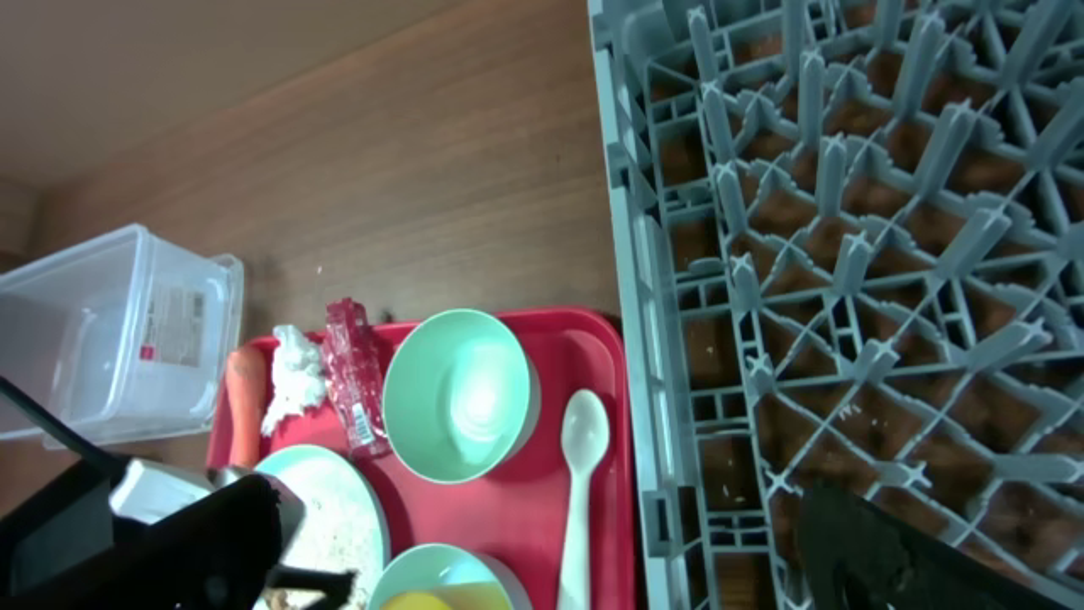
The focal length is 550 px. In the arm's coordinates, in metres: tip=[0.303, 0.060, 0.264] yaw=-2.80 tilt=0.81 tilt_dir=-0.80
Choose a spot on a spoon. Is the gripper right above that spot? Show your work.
Spoon: at (585, 429)
Where the gripper would land: (717, 481)
Gap right in the image ≈ -0.085 m
Gap up in the image ≈ 0.032 m
Image right, in the arm's axes = (cos(yaw), sin(yaw)) = (cos(-2.80), sin(-2.80)) = (-0.942, -0.335)
Image up, in the arm's axes = (-sin(yaw), cos(yaw)) = (0.335, -0.942)
Move = gap right · image right + gap up · image up = -0.085 · (-0.942, -0.335) + 0.032 · (0.335, -0.942) = (0.091, -0.002) m
Target = tip + move = (0.303, 0.060) + (0.091, -0.002) = (0.394, 0.058) m
Length of the move = √(0.091² + (-0.002)²) = 0.091 m
Lined up (within 0.02 m)? 0.091 ≥ 0.02, so no
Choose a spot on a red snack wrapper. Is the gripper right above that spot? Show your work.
Red snack wrapper: at (351, 363)
Where the gripper would land: (717, 481)
Gap right in the image ≈ -0.276 m
Gap up in the image ≈ 0.087 m
Image right, in the arm's axes = (cos(yaw), sin(yaw)) = (cos(-2.80), sin(-2.80)) = (-0.942, -0.335)
Image up, in the arm's axes = (-sin(yaw), cos(yaw)) = (0.335, -0.942)
Move = gap right · image right + gap up · image up = -0.276 · (-0.942, -0.335) + 0.087 · (0.335, -0.942) = (0.289, 0.011) m
Target = tip + move = (0.303, 0.060) + (0.289, 0.011) = (0.592, 0.071) m
Length of the move = √(0.289² + 0.011²) = 0.289 m
Lined up (within 0.02 m)? 0.289 ≥ 0.02, so no
